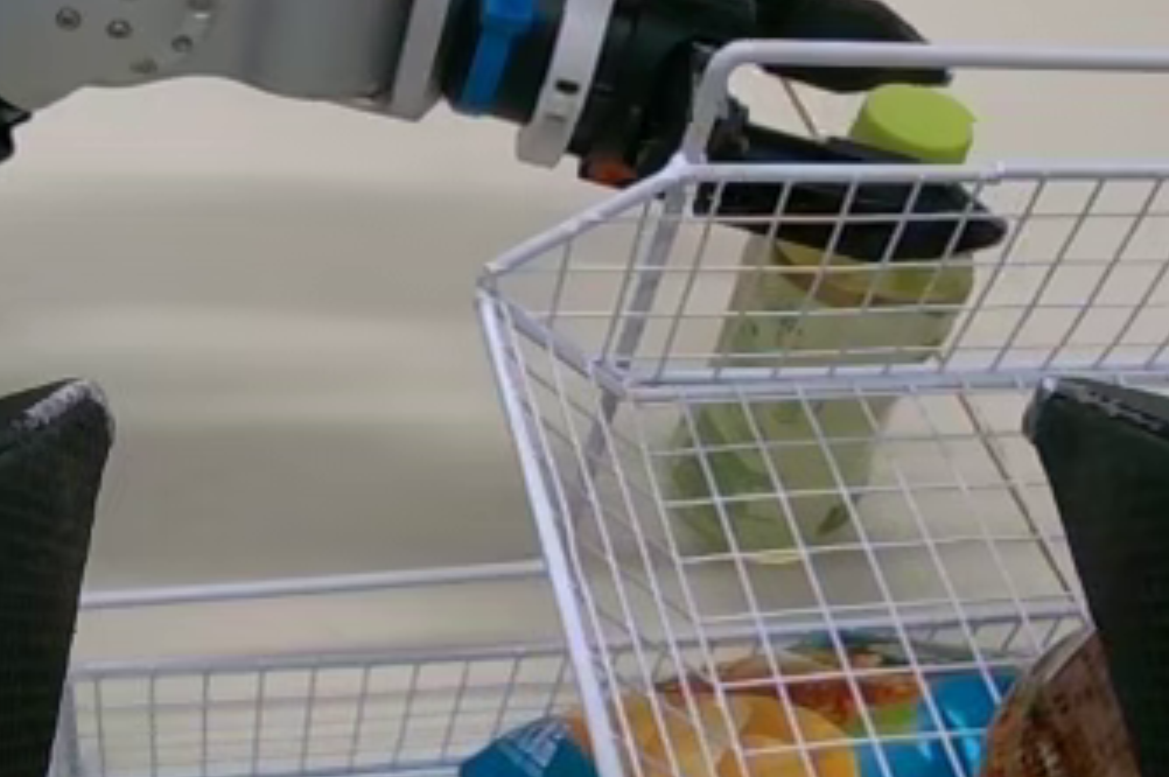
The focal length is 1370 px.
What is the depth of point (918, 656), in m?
0.321
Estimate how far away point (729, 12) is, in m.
0.339
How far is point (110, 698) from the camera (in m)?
0.369
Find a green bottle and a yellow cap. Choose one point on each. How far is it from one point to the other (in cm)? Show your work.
Green bottle: at (792, 306), depth ≈ 35.8 cm
Yellow cap: at (925, 124), depth ≈ 35.1 cm
Difference across the image ≈ 5.7 cm
Depth difference = 35.8 - 35.1 = 0.7 cm
Straight-line distance = sqrt(difference across the image^2 + depth difference^2) = sqrt(5.7^2 + 0.7^2) = 5.7 cm
